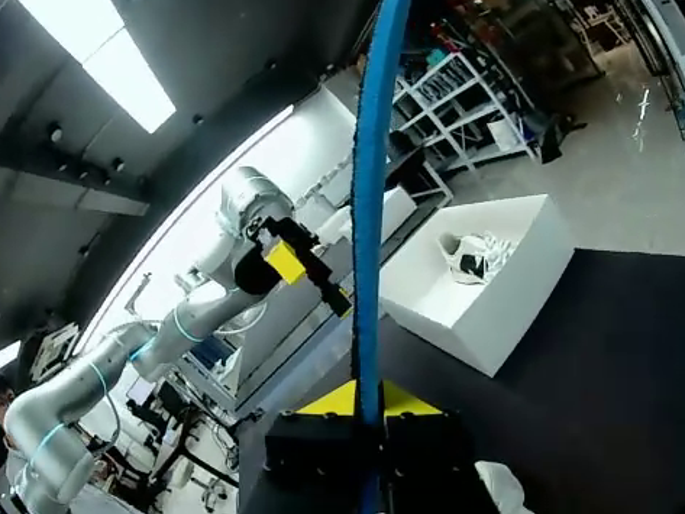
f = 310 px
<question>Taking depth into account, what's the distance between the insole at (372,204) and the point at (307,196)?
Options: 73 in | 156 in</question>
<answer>156 in</answer>
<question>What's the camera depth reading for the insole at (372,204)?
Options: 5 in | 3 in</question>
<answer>3 in</answer>
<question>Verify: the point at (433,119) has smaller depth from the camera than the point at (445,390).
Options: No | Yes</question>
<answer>No</answer>
